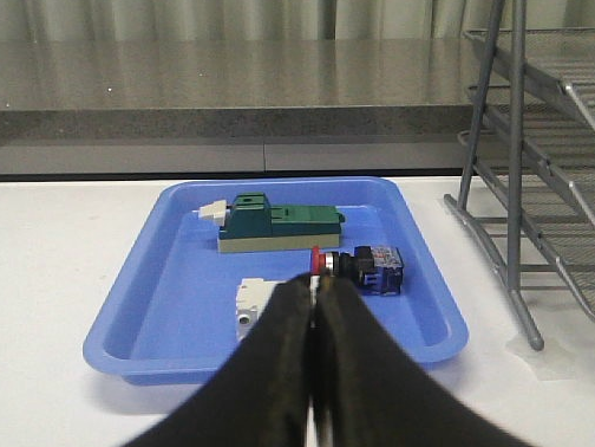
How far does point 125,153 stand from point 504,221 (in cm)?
46.8

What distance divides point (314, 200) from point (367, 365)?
0.580 m

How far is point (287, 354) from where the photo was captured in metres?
0.091

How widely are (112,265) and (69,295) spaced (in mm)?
54

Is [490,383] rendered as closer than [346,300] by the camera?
No

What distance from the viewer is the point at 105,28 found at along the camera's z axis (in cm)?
124.4

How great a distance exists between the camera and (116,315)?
435 millimetres

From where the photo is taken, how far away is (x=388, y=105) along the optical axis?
714 mm

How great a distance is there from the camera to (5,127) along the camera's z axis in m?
0.729

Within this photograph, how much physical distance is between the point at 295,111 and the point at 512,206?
0.338 metres

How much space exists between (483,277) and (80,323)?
34.5 cm

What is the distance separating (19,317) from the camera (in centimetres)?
48.8

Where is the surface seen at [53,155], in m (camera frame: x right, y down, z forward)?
(-0.312, -0.087, 0.749)

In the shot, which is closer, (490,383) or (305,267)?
(490,383)

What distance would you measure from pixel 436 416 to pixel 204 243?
20.87 inches

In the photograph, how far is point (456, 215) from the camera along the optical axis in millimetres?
637

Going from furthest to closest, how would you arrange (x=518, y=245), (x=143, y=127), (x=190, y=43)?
(x=190, y=43) → (x=143, y=127) → (x=518, y=245)

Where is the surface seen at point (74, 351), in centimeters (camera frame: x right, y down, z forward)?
(-16.6, 9.5, 44.6)

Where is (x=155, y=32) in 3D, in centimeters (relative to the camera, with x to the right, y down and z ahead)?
(-31.3, -42.0, 126.3)

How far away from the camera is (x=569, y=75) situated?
0.548 meters

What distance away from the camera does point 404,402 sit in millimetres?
75

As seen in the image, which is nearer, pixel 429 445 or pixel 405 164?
pixel 429 445

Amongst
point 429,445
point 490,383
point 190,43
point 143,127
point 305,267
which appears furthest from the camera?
point 190,43
